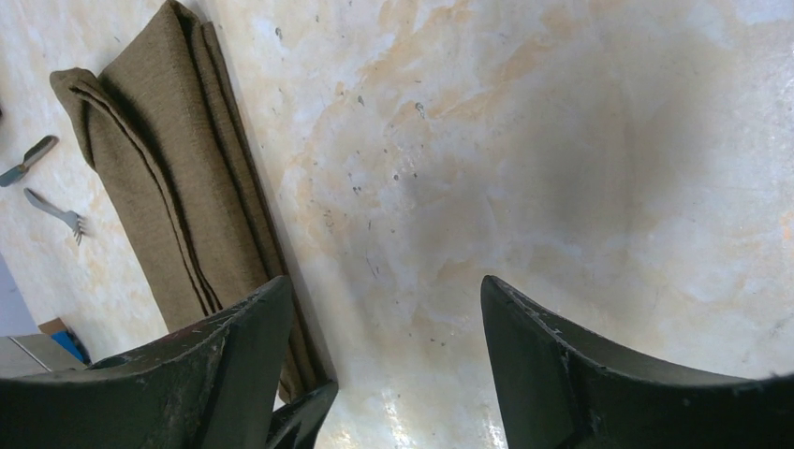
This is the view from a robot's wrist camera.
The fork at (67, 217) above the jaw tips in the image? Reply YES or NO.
YES.
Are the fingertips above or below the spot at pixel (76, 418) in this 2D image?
Above.
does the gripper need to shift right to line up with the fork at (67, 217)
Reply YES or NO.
NO
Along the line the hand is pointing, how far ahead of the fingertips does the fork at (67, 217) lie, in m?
Roughly 0.20 m.
